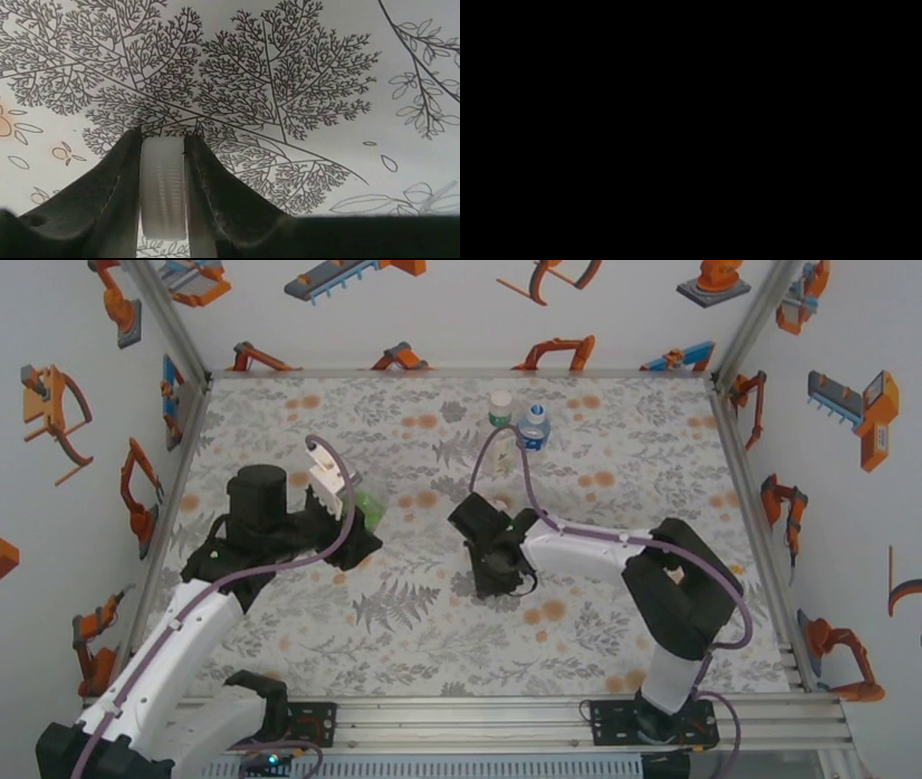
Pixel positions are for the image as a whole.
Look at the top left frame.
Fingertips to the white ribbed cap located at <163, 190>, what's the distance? I'd put it at 2 centimetres.
